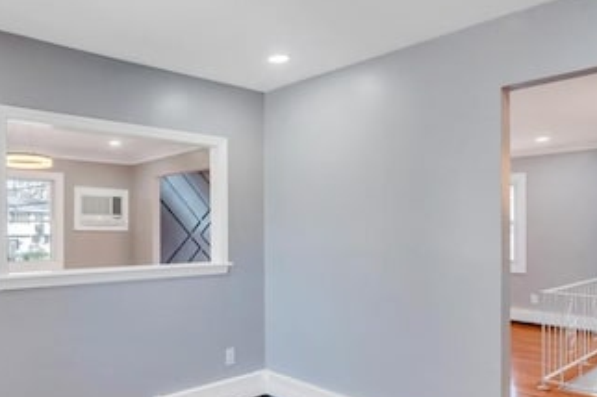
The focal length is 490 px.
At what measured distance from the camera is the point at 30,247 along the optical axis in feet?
19.5

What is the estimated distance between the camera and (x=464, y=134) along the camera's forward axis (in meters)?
3.11

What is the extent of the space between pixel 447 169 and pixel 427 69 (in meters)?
0.63

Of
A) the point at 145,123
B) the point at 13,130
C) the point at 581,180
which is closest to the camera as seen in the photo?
the point at 145,123

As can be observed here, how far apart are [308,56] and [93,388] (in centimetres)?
259

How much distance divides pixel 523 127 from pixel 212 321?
4390 millimetres

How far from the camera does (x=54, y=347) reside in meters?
2.72

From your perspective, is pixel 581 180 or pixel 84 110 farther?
pixel 581 180

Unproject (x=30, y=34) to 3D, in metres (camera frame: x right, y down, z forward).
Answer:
(-1.57, -0.96, 2.66)

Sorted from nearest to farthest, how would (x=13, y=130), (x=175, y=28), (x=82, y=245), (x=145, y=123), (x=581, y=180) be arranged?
1. (x=175, y=28)
2. (x=145, y=123)
3. (x=13, y=130)
4. (x=82, y=245)
5. (x=581, y=180)

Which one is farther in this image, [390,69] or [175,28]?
[390,69]

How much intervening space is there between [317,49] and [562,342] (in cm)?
417

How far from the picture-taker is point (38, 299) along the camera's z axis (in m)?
2.66

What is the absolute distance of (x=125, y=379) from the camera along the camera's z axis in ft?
10.1

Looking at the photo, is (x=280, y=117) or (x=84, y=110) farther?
(x=280, y=117)

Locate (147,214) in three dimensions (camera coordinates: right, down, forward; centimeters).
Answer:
(-222, 23, 683)

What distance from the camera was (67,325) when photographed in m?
2.80

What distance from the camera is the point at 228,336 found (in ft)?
12.4

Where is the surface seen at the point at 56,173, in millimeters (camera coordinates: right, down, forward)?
(-3315, -347, 6211)

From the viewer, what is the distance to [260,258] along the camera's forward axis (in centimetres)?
409

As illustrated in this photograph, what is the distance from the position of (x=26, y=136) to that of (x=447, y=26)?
15.1 ft

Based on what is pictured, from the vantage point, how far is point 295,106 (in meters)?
3.96

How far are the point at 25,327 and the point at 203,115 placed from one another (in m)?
1.96
